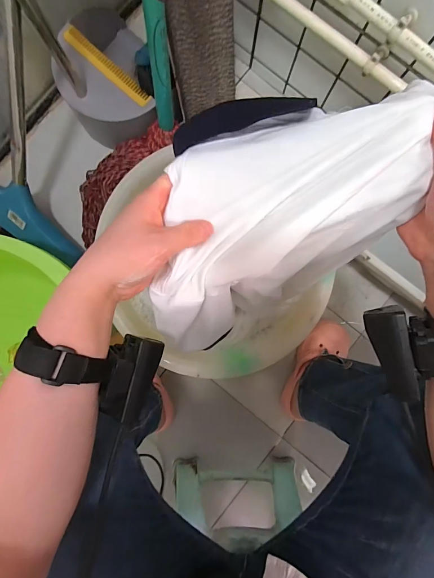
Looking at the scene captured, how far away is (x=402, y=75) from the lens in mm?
529

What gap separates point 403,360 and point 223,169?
19.7 cm

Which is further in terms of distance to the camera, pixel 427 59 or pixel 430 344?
pixel 427 59

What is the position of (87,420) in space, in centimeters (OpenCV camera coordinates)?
(-9.9, 10.0, 24.1)

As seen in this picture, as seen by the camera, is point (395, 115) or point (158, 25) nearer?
point (395, 115)

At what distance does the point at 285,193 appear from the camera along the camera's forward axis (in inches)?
9.76

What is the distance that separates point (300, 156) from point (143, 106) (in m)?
0.514

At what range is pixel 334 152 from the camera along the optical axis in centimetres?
22.6

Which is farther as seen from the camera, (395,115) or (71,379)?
(71,379)

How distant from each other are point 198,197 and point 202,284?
0.242 ft

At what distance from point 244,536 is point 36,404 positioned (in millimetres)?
445

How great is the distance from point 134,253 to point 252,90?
0.708 m

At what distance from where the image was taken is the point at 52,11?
0.612 metres

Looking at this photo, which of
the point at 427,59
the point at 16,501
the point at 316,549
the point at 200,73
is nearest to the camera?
the point at 16,501

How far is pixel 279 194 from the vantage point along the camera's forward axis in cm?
24.9

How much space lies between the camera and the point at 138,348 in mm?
264

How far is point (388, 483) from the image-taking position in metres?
0.316

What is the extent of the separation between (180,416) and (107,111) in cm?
65.9

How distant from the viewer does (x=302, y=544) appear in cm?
37.7

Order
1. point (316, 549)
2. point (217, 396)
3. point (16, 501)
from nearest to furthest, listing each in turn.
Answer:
point (16, 501) → point (316, 549) → point (217, 396)

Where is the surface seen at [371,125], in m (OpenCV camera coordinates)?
(0.103, -0.109, 0.212)

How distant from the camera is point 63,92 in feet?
2.026

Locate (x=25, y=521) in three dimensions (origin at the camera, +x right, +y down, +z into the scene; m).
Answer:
(-0.124, 0.151, 0.205)
